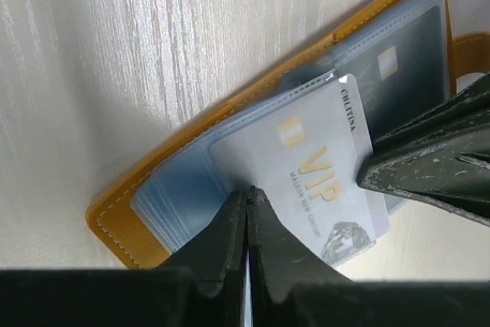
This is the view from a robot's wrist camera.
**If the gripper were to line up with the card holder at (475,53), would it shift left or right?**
right

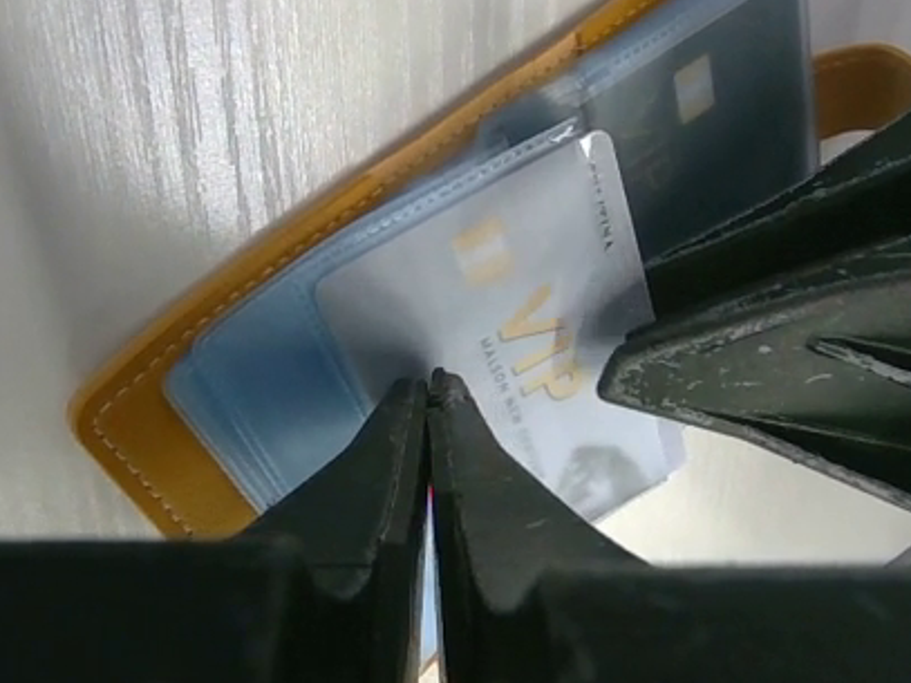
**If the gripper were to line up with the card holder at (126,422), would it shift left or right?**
left

